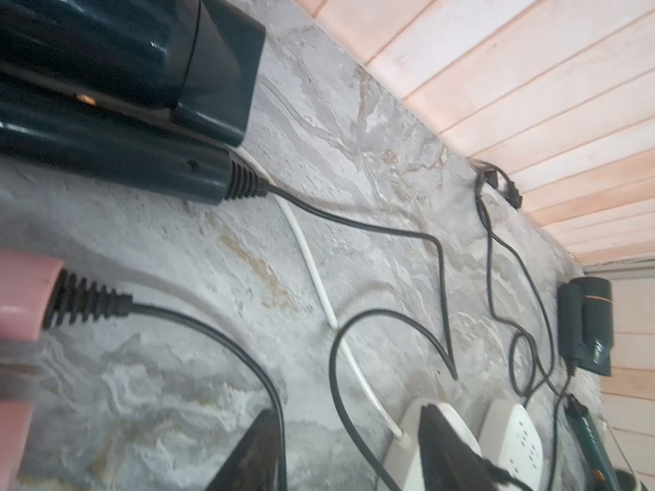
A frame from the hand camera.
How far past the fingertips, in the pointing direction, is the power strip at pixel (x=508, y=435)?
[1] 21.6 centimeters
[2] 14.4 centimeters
2
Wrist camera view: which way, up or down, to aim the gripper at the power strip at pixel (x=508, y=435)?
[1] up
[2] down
2
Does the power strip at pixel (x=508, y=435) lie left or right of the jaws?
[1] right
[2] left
1
